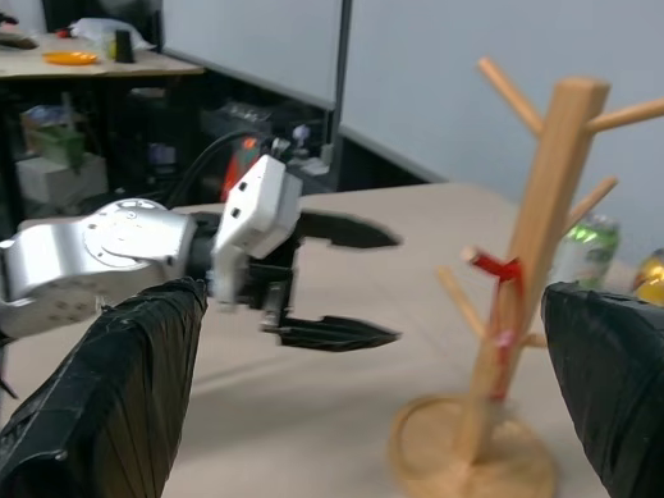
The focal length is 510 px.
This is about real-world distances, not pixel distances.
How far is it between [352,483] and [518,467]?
11.9 centimetres

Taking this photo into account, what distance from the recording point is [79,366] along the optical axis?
64 mm

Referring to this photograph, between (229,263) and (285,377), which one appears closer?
(229,263)

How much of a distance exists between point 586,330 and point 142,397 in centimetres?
7.0

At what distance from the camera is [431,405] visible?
0.406 m

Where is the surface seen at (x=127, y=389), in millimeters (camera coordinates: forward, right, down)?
(64, -27, 18)

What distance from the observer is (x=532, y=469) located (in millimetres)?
358

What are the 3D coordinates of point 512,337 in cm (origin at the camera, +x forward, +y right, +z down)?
(32.0, 11.4, 5.6)

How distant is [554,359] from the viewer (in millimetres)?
97

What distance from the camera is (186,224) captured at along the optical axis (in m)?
0.309

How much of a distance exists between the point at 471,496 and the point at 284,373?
0.179 m

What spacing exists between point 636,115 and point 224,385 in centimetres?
34.4

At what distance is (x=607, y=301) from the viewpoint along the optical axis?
84mm

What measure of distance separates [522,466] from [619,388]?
0.330m

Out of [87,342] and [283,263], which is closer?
[87,342]

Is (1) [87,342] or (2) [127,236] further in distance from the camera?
(2) [127,236]

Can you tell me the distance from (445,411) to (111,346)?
37.3 centimetres

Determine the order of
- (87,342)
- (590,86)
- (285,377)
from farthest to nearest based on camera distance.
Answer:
1. (285,377)
2. (590,86)
3. (87,342)

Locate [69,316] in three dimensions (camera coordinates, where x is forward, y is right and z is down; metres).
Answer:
(0.304, -0.162, 0.042)

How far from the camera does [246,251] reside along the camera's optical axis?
0.271 m

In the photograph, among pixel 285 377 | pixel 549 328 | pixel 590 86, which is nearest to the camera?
pixel 549 328

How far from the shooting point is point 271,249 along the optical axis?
0.270 metres

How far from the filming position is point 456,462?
35.7 cm
